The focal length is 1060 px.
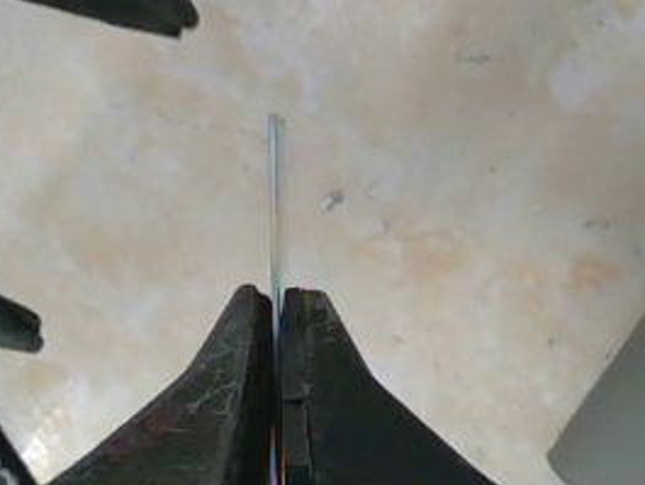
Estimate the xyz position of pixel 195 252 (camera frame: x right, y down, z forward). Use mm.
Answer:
(-44, 3, 368)

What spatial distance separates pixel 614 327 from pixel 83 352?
19.5cm

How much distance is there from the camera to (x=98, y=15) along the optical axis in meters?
0.18

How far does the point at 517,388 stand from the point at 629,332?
0.04 m

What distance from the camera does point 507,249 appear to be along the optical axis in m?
0.31

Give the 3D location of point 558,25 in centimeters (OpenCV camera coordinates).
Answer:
(6.9, -6.3, 30.4)

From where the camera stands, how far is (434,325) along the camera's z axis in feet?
1.07

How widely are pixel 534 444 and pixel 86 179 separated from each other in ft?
0.62

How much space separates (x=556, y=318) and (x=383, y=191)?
66 millimetres

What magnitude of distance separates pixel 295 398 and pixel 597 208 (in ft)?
0.70

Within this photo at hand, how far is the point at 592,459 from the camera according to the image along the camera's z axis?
0.29m

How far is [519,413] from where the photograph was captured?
31.4cm

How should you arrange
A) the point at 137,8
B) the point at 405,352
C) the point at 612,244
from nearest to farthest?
the point at 137,8, the point at 612,244, the point at 405,352

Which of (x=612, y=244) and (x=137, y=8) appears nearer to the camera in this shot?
(x=137, y=8)

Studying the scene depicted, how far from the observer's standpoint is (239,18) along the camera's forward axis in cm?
35.8

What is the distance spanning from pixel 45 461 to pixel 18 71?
150mm

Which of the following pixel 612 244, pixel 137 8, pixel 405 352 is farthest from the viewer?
pixel 405 352

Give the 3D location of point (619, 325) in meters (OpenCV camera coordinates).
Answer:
(0.083, 0.023, 0.299)

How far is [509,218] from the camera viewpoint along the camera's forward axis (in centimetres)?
31.3

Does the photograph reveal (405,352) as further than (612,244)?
Yes

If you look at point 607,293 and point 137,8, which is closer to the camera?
point 137,8

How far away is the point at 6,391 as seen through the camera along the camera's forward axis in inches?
16.24

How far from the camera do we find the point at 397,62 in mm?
329
